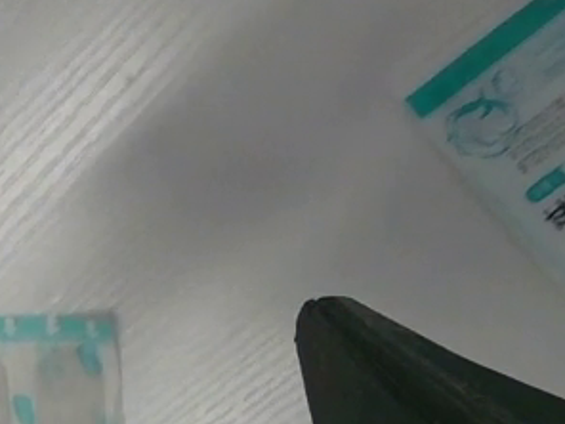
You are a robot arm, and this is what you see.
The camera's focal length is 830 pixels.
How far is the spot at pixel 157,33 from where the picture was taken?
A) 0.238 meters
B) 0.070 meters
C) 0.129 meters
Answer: A) 0.238 meters
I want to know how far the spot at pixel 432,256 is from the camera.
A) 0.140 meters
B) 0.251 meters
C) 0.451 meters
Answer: B) 0.251 meters
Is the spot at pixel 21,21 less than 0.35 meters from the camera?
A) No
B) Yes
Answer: B) Yes
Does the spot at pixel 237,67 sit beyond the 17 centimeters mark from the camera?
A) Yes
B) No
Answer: A) Yes
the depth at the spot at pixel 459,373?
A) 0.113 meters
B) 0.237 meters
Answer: A) 0.113 meters
